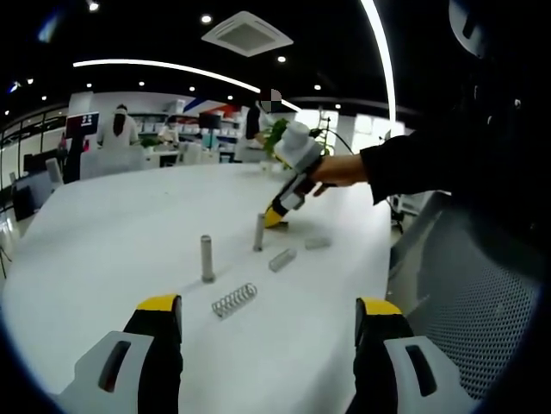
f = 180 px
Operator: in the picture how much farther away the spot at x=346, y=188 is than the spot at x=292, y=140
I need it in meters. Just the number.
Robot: 0.743
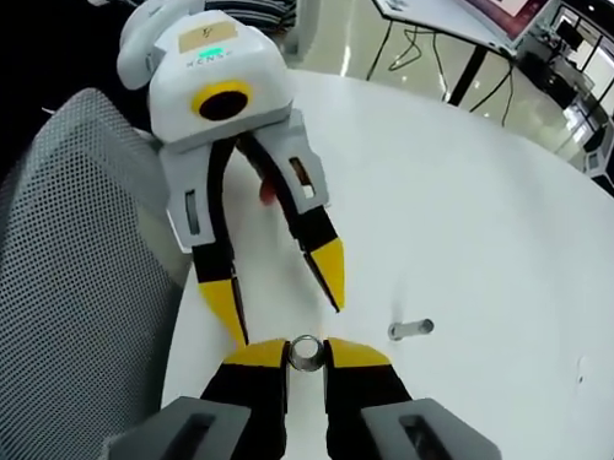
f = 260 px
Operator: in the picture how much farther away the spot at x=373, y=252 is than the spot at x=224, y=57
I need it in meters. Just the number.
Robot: 0.174
